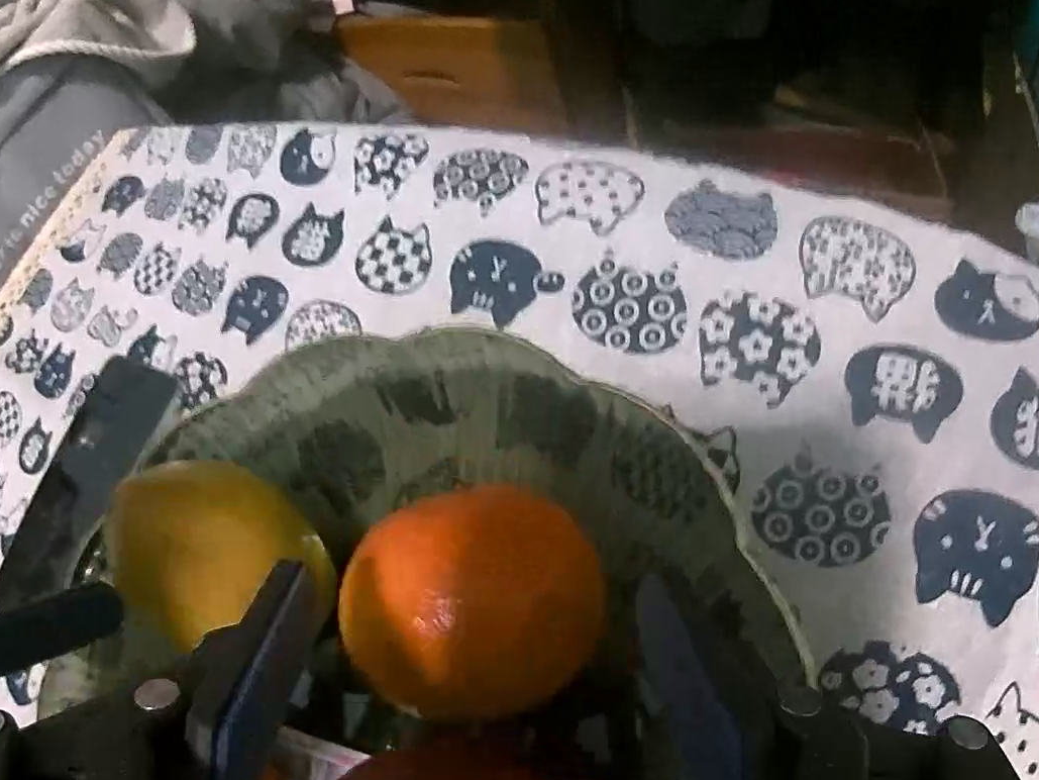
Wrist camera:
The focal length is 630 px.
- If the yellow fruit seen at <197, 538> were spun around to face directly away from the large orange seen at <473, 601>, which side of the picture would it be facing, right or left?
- left
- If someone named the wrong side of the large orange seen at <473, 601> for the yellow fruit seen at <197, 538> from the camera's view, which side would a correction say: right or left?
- left
